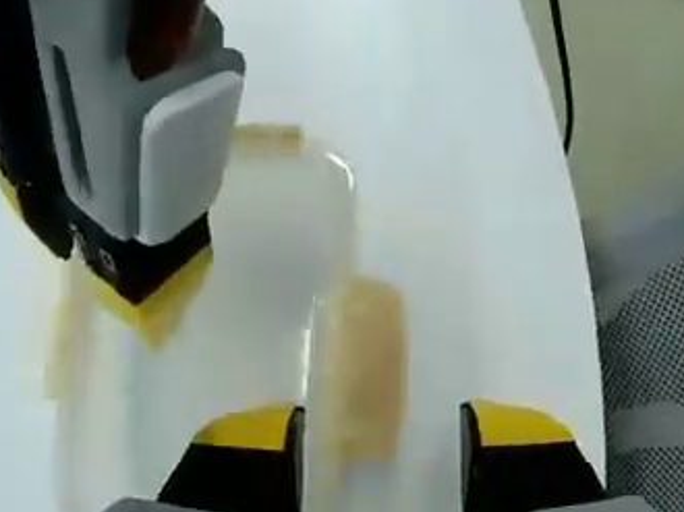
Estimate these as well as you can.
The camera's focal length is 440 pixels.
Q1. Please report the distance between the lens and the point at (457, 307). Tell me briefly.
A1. Seen from the camera, the point at (457, 307) lies at a depth of 21.7 centimeters.

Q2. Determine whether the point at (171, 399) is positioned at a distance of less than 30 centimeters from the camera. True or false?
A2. true

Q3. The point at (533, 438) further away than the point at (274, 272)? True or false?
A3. false

